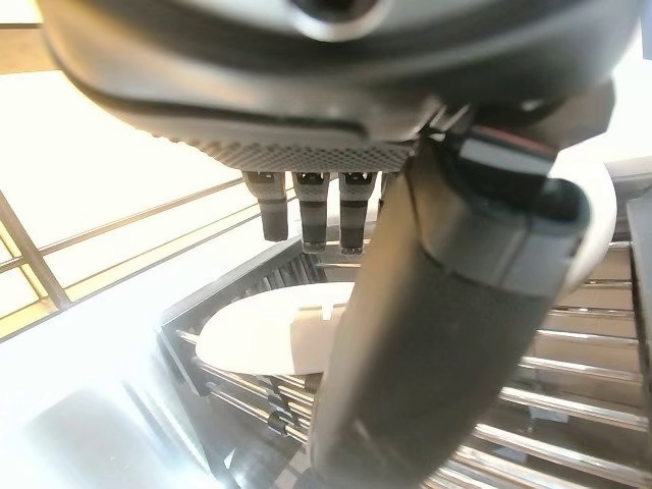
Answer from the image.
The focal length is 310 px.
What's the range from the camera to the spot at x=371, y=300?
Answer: 6.7 centimeters.
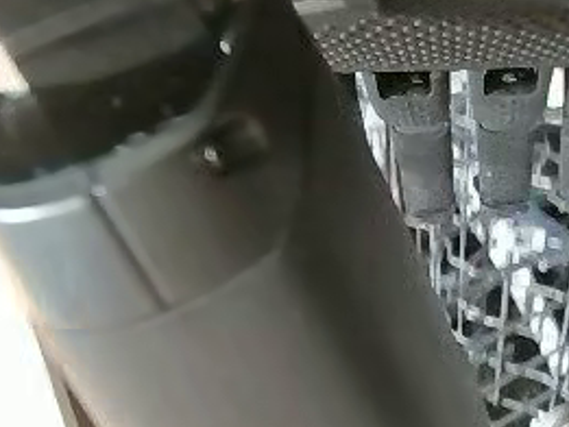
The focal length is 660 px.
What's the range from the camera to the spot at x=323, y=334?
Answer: 6.0 centimeters.
